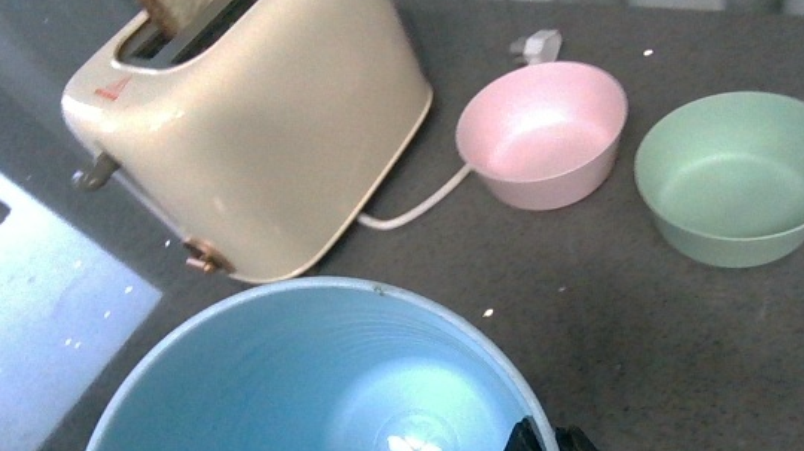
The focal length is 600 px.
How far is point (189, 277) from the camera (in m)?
0.49
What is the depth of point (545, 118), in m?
0.45
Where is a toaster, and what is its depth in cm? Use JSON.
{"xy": [253, 127], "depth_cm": 35.6}
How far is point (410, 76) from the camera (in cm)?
45.6
